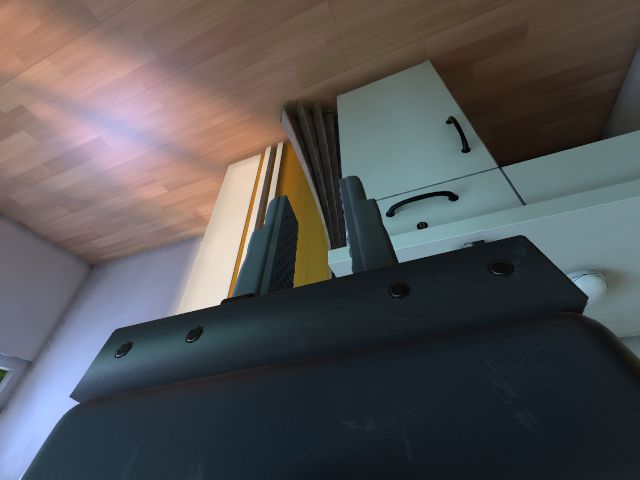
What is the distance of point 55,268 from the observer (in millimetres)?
1639

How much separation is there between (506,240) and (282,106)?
1.074m

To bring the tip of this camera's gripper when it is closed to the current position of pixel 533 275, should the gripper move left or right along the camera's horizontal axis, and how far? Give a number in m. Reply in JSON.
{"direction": "right", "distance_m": 0.042}

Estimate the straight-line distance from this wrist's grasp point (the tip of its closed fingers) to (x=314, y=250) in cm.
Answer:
59.0

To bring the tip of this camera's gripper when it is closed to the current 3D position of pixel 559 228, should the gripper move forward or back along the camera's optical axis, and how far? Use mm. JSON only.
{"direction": "forward", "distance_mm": 263}

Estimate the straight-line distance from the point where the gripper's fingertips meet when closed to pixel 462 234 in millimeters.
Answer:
353

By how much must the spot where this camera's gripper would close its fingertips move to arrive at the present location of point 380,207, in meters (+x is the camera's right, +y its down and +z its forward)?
(0.124, -0.045, 0.417)

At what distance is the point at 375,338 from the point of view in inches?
2.11

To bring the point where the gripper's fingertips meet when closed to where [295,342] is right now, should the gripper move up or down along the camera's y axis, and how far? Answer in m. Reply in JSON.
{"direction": "down", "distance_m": 0.042}

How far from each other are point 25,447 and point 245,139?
5.053 ft

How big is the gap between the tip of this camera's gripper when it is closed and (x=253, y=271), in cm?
6.5

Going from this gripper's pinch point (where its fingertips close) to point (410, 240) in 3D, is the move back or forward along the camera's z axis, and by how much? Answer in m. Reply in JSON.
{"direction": "forward", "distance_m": 0.304}

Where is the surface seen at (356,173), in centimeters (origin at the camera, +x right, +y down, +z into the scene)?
(8.6, -15.7, 66.6)

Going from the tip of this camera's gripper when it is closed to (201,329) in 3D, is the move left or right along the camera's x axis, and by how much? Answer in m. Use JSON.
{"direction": "left", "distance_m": 0.028}

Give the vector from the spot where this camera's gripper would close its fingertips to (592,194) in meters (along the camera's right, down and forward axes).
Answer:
(0.383, -0.043, 0.239)

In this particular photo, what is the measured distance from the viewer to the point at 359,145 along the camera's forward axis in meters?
0.730

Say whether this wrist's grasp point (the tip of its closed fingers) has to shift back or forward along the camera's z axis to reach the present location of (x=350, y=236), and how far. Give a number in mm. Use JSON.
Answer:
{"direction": "back", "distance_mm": 51}

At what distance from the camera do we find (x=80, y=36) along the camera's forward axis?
0.867m

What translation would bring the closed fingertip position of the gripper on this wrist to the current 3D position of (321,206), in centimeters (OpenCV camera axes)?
(0.5, -7.3, 63.3)

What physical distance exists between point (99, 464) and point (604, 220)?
574 mm
